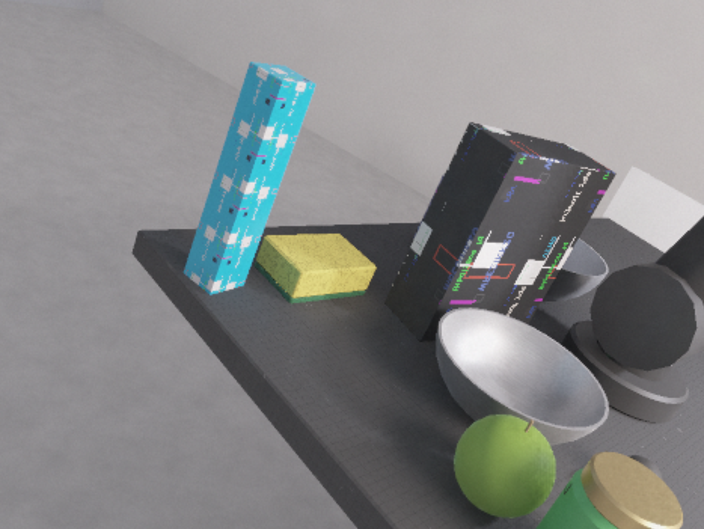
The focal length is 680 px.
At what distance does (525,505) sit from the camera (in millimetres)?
469

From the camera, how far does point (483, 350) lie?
0.671 meters

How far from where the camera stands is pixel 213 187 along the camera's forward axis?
586 mm

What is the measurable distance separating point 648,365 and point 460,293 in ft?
0.688

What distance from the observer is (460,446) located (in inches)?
19.48

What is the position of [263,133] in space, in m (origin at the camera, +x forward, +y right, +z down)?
(0.545, -0.071, -0.105)

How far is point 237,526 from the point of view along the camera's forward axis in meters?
1.286

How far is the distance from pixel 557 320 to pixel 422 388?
31.9 cm

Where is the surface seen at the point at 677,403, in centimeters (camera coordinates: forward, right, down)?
(70.7, 34.4, 14.6)

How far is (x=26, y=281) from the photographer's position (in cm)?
168.1

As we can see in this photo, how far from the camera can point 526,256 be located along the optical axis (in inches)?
27.32

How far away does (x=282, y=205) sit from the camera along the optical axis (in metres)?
2.658
